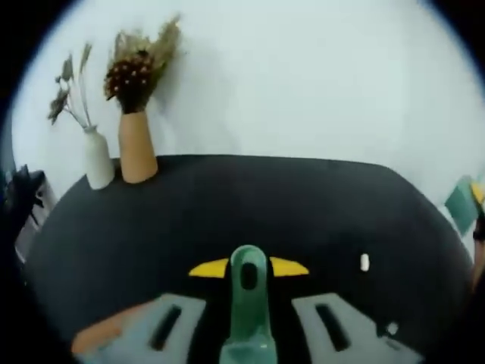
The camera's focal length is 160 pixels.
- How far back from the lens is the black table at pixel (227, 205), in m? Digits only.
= 0.25
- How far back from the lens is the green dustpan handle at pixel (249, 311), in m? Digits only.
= 0.08
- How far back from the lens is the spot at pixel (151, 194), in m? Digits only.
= 0.25
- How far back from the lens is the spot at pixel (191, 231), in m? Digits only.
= 0.19
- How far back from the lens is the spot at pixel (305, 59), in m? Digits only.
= 0.31
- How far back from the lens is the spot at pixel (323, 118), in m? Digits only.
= 0.41
